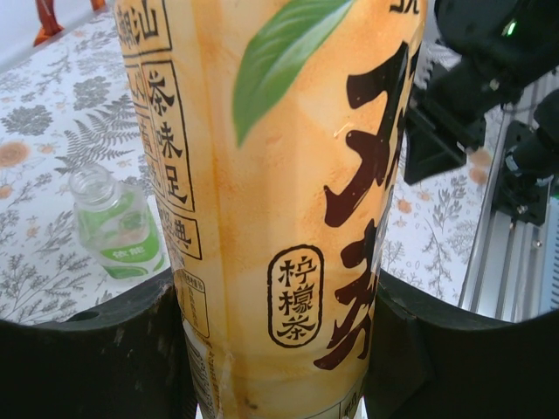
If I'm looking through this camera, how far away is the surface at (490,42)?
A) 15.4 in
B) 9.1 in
B
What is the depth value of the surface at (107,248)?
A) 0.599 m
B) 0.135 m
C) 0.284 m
C
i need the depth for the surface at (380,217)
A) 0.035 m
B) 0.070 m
B
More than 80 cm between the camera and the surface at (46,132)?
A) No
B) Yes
A
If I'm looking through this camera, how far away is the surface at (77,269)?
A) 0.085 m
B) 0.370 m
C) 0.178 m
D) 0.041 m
B
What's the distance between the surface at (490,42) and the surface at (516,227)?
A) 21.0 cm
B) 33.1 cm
B
